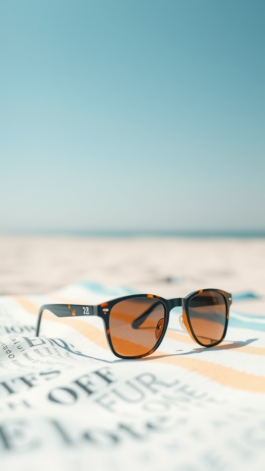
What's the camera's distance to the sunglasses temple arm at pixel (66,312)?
That's 37.9 centimetres.
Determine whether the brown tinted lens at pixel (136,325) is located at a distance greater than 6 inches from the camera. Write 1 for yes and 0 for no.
1
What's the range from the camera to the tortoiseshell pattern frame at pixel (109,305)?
Depth: 36.9 centimetres.
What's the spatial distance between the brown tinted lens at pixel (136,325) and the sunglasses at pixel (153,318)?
About 1.9 centimetres.
